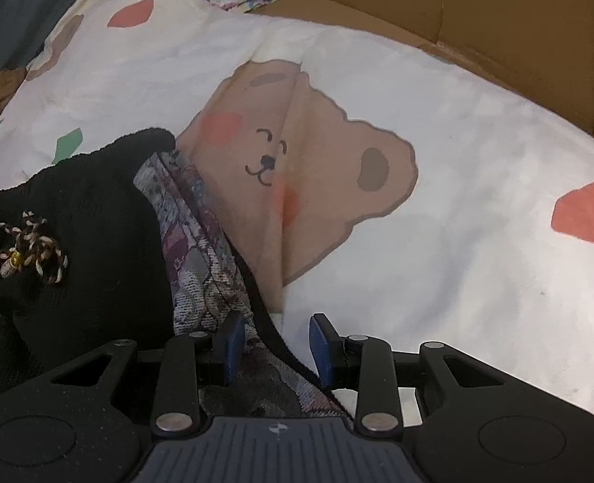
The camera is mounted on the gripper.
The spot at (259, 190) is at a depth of 22.4 centimetres.
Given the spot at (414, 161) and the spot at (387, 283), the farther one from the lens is the spot at (414, 161).
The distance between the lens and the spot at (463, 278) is 17.7 centimetres.
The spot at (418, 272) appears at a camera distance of 18.3 centimetres.
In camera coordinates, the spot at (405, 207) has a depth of 20.6 centimetres.
